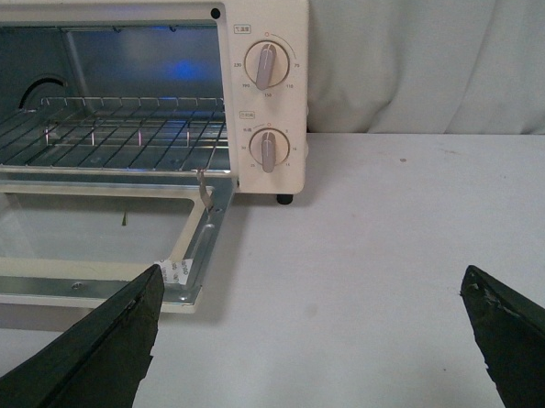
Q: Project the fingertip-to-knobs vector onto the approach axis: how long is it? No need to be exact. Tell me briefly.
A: 0.22 m or so.
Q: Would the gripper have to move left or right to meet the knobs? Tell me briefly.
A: Left, no doubt.
